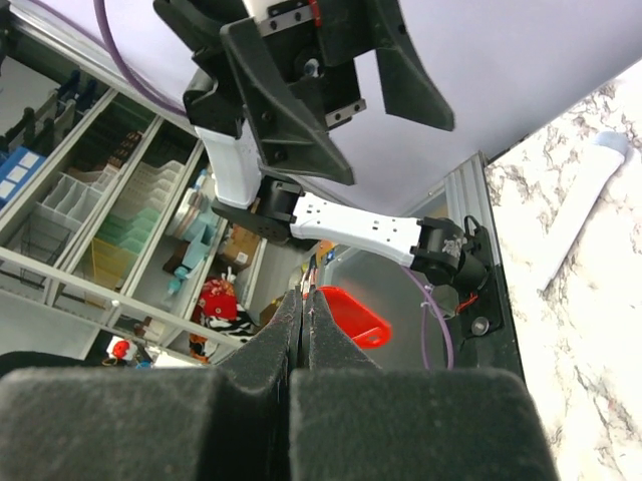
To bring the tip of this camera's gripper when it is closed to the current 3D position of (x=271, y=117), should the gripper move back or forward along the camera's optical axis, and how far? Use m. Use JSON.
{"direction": "forward", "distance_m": 0.117}

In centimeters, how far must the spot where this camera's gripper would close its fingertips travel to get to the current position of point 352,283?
86.5

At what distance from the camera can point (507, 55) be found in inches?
25.57

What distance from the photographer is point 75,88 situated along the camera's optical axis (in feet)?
8.04

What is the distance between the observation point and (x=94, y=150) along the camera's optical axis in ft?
7.59

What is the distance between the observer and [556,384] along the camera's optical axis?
1.570 feet

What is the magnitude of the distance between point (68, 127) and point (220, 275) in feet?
4.04

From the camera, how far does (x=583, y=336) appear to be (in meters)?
0.48

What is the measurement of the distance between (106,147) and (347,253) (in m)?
1.95

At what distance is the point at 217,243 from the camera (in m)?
2.36

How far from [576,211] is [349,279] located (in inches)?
22.90

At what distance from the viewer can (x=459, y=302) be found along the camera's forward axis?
25.98 inches

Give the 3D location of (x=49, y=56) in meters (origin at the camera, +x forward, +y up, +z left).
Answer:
(2.605, 1.246, 1.834)

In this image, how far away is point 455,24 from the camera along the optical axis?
62.2 centimetres

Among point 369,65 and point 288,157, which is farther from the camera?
point 369,65

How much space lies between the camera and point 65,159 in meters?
2.11

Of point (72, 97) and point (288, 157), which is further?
point (72, 97)

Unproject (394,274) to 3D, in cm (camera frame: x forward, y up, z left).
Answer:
(87.0, -6.9, -15.6)

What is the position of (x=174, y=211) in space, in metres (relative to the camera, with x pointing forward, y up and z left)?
(2.338, 0.183, 0.890)

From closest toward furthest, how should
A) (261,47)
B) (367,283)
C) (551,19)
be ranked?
1. (261,47)
2. (551,19)
3. (367,283)

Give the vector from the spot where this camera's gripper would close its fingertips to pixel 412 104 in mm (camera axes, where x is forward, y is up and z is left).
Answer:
(152, 125, -74)

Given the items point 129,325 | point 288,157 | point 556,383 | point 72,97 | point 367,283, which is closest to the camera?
point 288,157

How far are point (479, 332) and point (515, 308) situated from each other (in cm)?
6.4

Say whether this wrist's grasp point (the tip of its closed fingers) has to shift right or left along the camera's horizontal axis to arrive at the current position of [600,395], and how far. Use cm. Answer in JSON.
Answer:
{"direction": "right", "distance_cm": 31.5}

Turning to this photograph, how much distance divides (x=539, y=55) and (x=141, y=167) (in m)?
2.41

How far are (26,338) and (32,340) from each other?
3.0 cm

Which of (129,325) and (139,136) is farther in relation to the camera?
(139,136)
